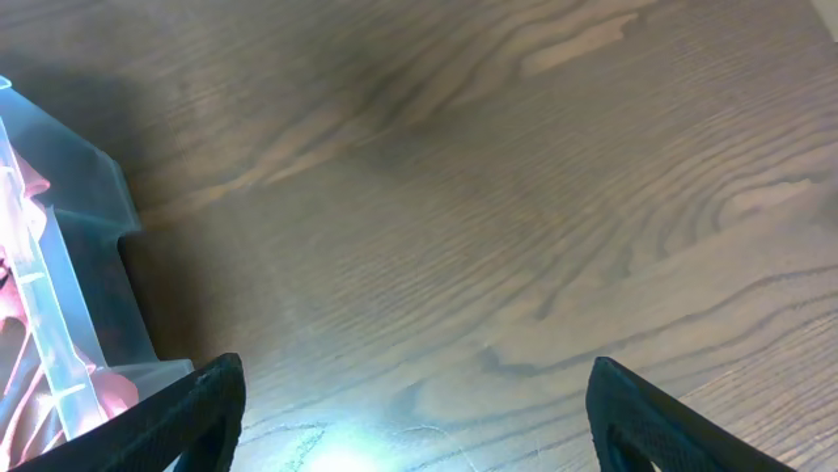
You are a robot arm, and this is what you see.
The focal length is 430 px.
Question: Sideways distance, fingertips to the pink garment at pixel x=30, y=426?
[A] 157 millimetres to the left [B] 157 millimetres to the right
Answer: [A]

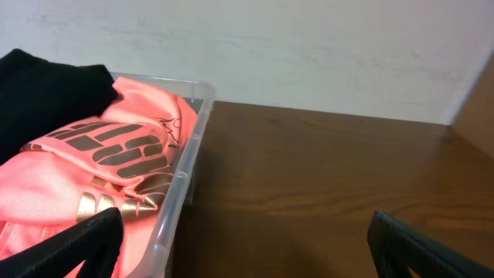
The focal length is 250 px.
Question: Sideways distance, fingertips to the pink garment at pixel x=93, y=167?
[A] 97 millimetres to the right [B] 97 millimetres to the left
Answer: [B]

